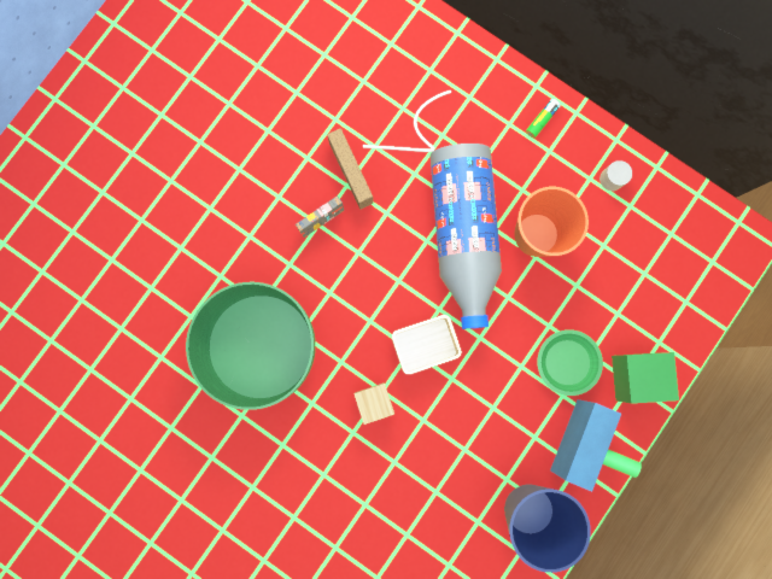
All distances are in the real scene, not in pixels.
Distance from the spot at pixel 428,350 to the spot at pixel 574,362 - 17.0 cm
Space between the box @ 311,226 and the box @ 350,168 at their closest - 1.7 cm
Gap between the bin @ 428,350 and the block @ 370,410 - 2.6 cm
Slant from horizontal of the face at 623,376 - 89°
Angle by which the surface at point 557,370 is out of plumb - 89°
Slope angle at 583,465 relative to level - 0°
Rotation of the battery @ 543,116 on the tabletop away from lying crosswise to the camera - 51°
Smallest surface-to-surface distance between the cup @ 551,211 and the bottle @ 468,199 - 2.0 cm
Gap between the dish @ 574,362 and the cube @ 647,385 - 1.5 cm
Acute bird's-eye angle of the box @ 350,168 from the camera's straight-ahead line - 28°
